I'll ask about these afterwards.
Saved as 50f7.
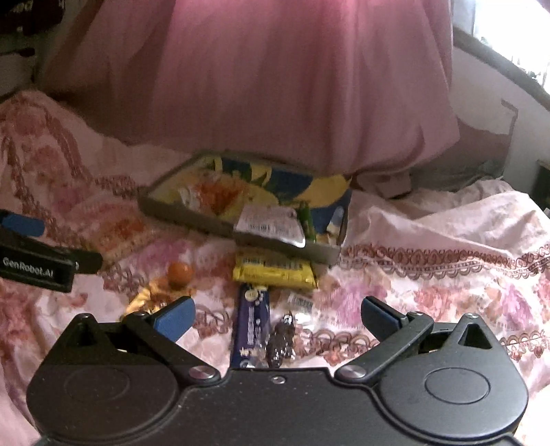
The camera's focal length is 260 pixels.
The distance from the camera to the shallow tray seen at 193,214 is 386 mm.
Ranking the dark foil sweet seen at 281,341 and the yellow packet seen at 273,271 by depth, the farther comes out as the yellow packet.
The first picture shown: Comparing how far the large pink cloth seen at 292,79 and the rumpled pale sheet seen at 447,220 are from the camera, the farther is the large pink cloth.
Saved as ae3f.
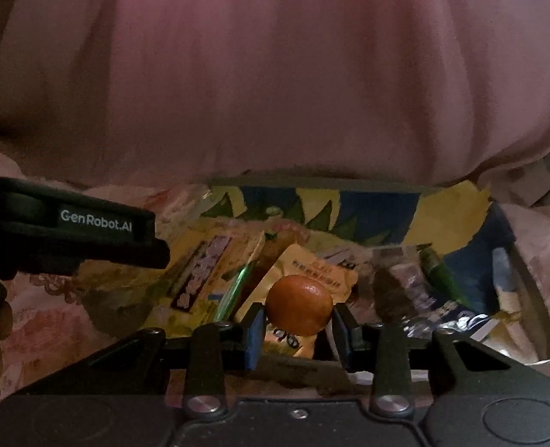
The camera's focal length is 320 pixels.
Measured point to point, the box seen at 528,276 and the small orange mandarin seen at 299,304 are 197 mm apart.
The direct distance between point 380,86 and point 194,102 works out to 319 mm.
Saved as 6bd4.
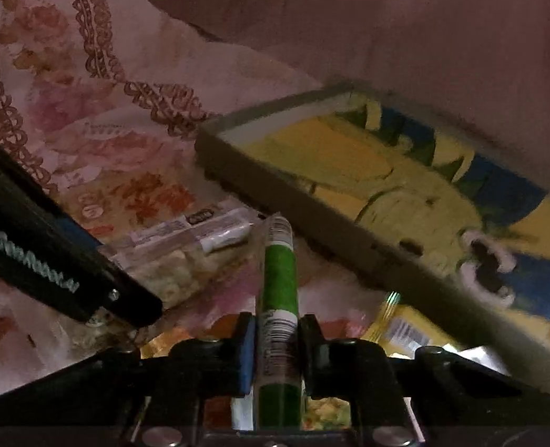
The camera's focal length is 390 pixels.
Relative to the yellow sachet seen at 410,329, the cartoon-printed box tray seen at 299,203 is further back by 74 mm.
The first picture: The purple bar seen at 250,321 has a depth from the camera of 271 mm.
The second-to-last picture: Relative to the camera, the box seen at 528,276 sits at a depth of 193 mm.
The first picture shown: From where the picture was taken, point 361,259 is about 393 mm away.
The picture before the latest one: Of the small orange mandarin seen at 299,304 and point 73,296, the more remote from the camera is point 73,296.
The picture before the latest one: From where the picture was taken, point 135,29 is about 471 mm away.
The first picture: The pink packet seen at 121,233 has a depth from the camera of 342 mm.
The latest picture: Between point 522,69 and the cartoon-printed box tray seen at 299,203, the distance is 405 mm.
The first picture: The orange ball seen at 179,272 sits 304 mm from the camera.
